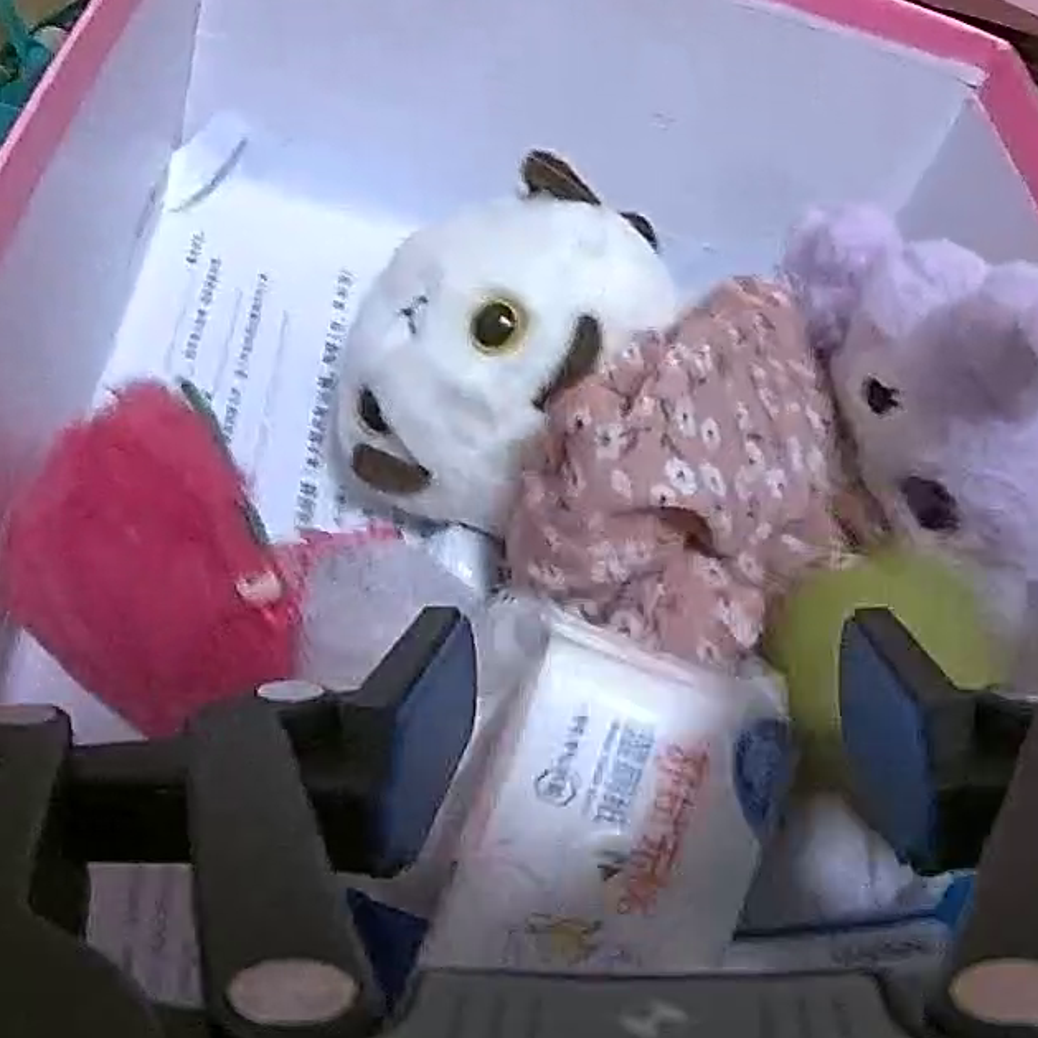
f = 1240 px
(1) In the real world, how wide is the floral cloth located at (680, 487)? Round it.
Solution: 6 cm.
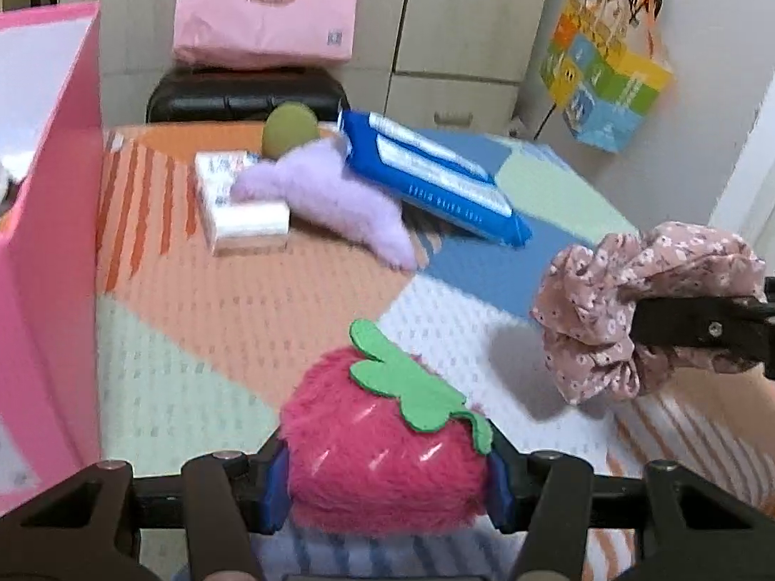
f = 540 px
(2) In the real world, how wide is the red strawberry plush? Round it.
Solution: 5 cm.
